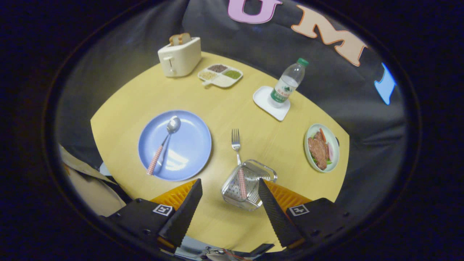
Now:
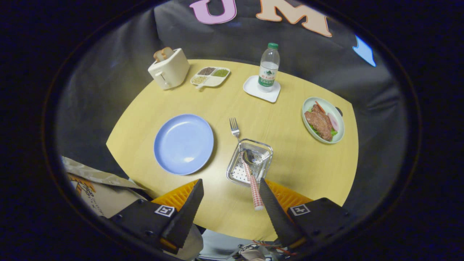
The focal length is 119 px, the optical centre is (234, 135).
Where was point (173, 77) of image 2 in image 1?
[181, 65]
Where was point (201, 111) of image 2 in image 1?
[201, 111]
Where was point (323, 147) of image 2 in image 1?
[315, 174]
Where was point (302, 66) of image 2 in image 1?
[315, 89]
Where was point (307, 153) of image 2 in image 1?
[300, 177]
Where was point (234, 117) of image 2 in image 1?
[237, 128]
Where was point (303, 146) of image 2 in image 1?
[297, 171]
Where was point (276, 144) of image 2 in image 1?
[274, 165]
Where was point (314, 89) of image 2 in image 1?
[319, 115]
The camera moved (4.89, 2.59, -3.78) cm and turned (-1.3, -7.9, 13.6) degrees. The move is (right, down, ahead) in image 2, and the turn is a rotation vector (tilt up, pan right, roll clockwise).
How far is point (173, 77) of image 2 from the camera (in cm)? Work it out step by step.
Same point in image 1: (181, 65)
Lens distortion: too large to triangulate
Estimated depth ≈ 41.9 cm
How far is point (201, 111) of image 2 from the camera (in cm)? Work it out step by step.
Same point in image 1: (201, 111)
Lens distortion: small
With the camera's turn undone = (201, 111) rotated by (1.3, 7.9, -13.6) degrees = (213, 115)
Disparity in x = 213 - 201 = 12 px
Pixels from centre = 213 - 234 = -21 px
Depth = (focal length · move right - pixels from centre · move ahead) / disparity = (119 · 4.89 - (-21) · (-3.78)) / 12 = (581.91 - 79.38) / 12 = 502.53 / 12 = 41.9 cm
